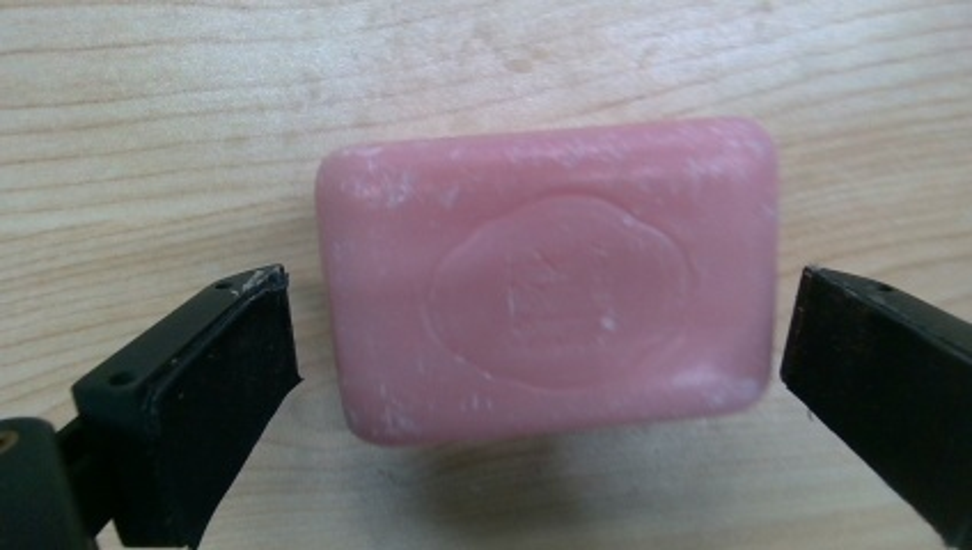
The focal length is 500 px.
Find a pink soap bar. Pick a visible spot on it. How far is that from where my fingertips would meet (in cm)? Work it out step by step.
Where the fingertips would meet: at (528, 308), depth ≈ 11.4 cm
Pink soap bar: at (551, 257), depth ≈ 7.8 cm
Ahead = object depth - fingertip depth = 7.8 - 11.4 = -3.6 cm
Right of the fingertips ≈ 0.1 cm
Down from the fingertips ≈ -1.0 cm
Distance = √(ahead² + right² + down²) = √((-3.6)² + 0.1² + (-1.0)²) = 3.7 cm
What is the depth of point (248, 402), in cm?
7.5
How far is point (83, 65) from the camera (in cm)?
10.0
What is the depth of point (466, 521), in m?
0.118
